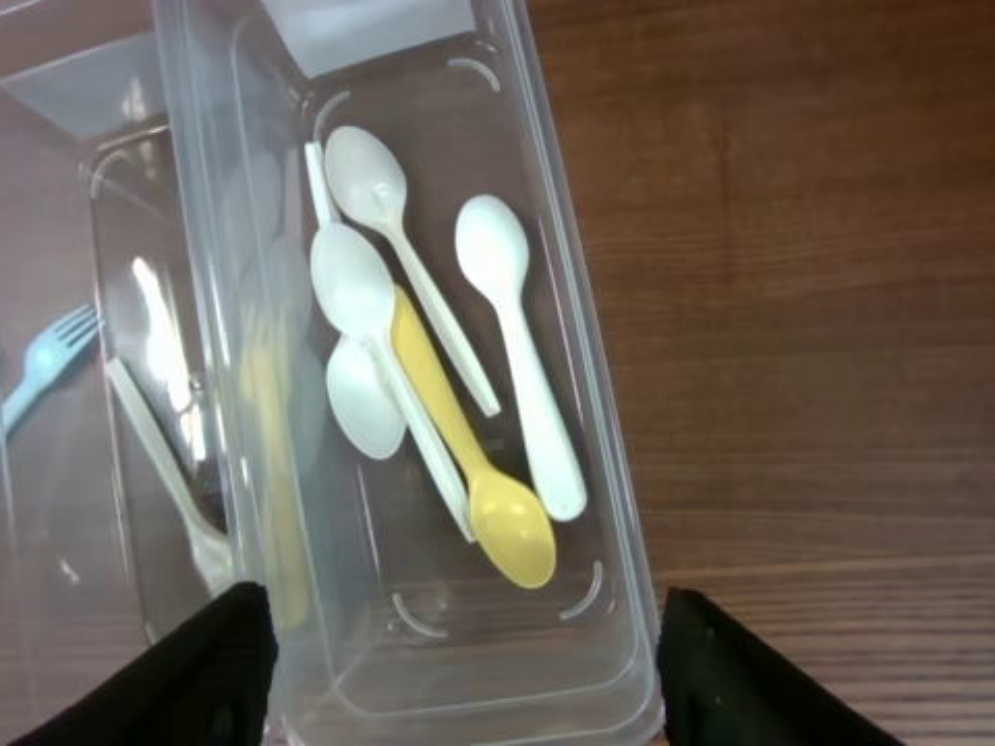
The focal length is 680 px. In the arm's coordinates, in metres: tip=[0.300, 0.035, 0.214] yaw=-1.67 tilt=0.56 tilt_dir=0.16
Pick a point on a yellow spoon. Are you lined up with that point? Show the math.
Yellow spoon: pixel (508, 521)
Going straight down, the gripper lands at: (538, 499)
Gap right in the picture ≈ -0.013 m
Gap up in the picture ≈ -0.009 m
Picture right, in the arm's axes = (cos(yaw), sin(yaw)) = (cos(-1.67), sin(-1.67)) = (-0.099, -0.995)
Picture up, in the arm's axes = (-sin(yaw), cos(yaw)) = (0.995, -0.099)
Move = gap right × picture right + gap up × picture up = -0.013 × (-0.099, -0.995) + (-0.009) × (0.995, -0.099) = (-0.008, 0.014) m
Target = tip + move = (0.300, 0.035) + (-0.008, 0.014) = (0.292, 0.049) m
Distance to move = √((-0.008)² + 0.014²) = 0.016 m
Lined up (within 0.02 m)? 0.016 < 0.02, so yes
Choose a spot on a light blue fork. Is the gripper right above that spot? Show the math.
Light blue fork: pixel (63, 342)
Going straight down, the gripper lands at: (538, 499)
Gap right in the picture ≈ -0.263 m
Gap up in the picture ≈ 0.077 m
Picture right, in the arm's axes = (cos(yaw), sin(yaw)) = (cos(-1.67), sin(-1.67)) = (-0.099, -0.995)
Picture up, in the arm's axes = (-sin(yaw), cos(yaw)) = (0.995, -0.099)
Move = gap right × picture right + gap up × picture up = -0.263 × (-0.099, -0.995) + 0.077 × (0.995, -0.099) = (0.103, 0.254) m
Target = tip + move = (0.300, 0.035) + (0.103, 0.254) = (0.403, 0.289) m
Distance to move = √(0.103² + 0.254²) = 0.274 m
Lined up (within 0.02 m)? 0.274 ≥ 0.02, so no
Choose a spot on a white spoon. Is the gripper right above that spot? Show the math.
White spoon: pixel (492, 237)
Going straight down, the gripper lands at: (538, 499)
Gap right in the picture ≈ -0.021 m
Gap up in the picture ≈ 0.120 m
Picture right, in the arm's axes = (cos(yaw), sin(yaw)) = (cos(-1.67), sin(-1.67)) = (-0.099, -0.995)
Picture up, in the arm's axes = (-sin(yaw), cos(yaw)) = (0.995, -0.099)
Move = gap right × picture right + gap up × picture up = -0.021 × (-0.099, -0.995) + 0.120 × (0.995, -0.099) = (0.121, 0.009) m
Target = tip + move = (0.300, 0.035) + (0.121, 0.009) = (0.421, 0.044) m
Distance to move = √(0.121² + 0.009²) = 0.121 m
Lined up (within 0.02 m)? 0.121 ≥ 0.02, so no
